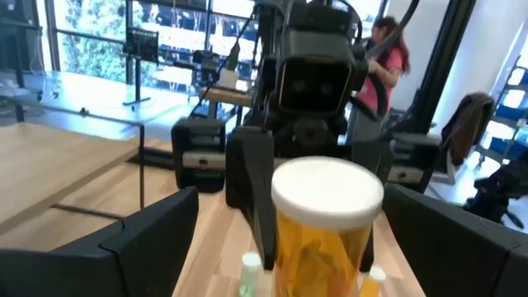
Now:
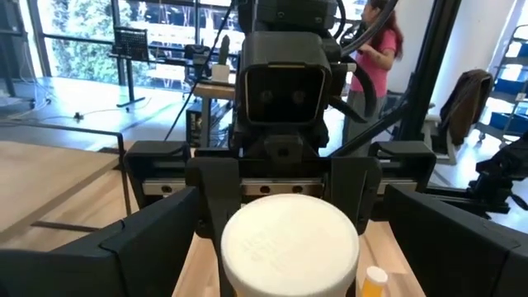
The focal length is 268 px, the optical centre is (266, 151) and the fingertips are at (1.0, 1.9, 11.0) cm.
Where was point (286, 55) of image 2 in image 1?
[320, 51]
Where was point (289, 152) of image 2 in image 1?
[315, 135]
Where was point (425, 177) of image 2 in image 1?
[429, 169]
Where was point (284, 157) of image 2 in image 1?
[310, 139]
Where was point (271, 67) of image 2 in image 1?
[306, 60]
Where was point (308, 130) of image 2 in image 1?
[331, 119]
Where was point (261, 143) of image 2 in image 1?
[290, 127]
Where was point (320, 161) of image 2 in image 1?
[338, 148]
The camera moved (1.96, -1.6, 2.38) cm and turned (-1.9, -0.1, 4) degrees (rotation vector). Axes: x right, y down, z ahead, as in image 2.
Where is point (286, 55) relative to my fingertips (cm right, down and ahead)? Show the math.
Same point in image 1: (320, 51)
Lens distortion: small
Without the rotation = (320, 51) rotated by (1.9, 0.1, -4) degrees = (314, 37)
Disparity in x = 314 - 286 = 28 px
Pixels from centre = 314 - 266 = 48 px
Depth = (focal length * move right - pixels from centre * move ahead) / disparity = (268 * 1.96 - 48 * 2.38) / 28 = (525.28 - 114.24) / 28 = 411.04 / 28 = 14.7 cm
Right of the camera = (x - centre x) * depth / focal length = (286 - 266) * 14.7 / 268 = 1.1 cm
Down from the camera = (y - centre y) * depth / focal length = (55 - 151) * 14.7 / 268 = -5.3 cm
From the fingertips = (right, down, depth) - fingertips = (1.1, -5.3, 14.7) - (1.0, 1.9, 11.0) = (0.1, -7.2, 3.7) cm
Between the fingers? no
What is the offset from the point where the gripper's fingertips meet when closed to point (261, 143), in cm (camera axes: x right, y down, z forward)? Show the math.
Same point in image 1: (290, 127)
Lens distortion: small
Without the rotation = (290, 127) rotated by (1.9, 0.1, -4) degrees = (289, 116)
Disparity in x = 289 - 261 = 28 px
Pixels from centre = 289 - 266 = 23 px
Depth = (focal length * move right - pixels from centre * move ahead) / disparity = (268 * 1.96 - 23 * 2.38) / 28 = (525.28 - 54.74) / 28 = 470.54 / 28 = 16.8 cm
Right of the camera = (x - centre x) * depth / focal length = (261 - 266) * 16.8 / 268 = -0.3 cm
Down from the camera = (y - centre y) * depth / focal length = (143 - 151) * 16.8 / 268 = -0.5 cm
From the fingertips = (right, down, depth) - fingertips = (-0.3, -0.5, 16.8) - (1.0, 1.9, 11.0) = (-1.3, -2.4, 5.8) cm
Between the fingers? no
